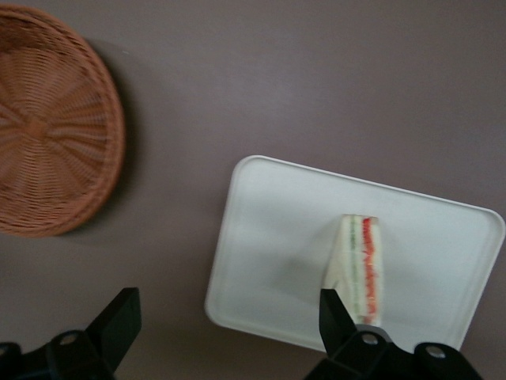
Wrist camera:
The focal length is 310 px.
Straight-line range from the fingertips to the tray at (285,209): 11.1 inches.
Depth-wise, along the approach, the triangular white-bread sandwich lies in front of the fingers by 8.1 inches.
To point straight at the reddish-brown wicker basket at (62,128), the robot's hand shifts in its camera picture up.
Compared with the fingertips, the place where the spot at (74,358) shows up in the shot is lower.
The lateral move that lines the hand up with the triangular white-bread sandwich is 5.4 inches right.
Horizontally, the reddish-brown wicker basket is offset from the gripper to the left.
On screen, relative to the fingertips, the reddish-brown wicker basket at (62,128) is higher.
